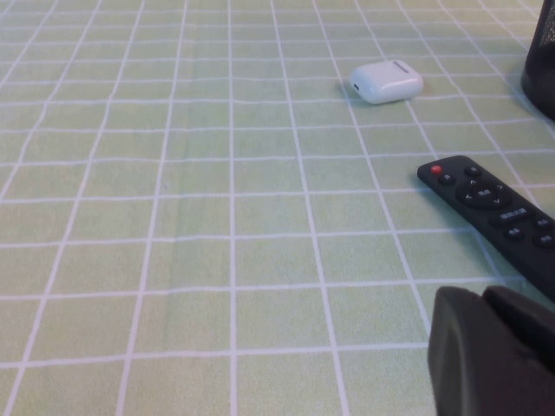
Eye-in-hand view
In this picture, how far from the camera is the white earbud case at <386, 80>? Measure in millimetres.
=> 418
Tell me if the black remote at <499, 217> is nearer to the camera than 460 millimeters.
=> Yes.
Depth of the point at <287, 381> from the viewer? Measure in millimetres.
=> 238
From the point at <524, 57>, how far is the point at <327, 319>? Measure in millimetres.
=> 370
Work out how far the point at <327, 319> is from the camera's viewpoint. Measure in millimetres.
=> 264
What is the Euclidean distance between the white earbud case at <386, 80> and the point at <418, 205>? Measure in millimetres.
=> 134
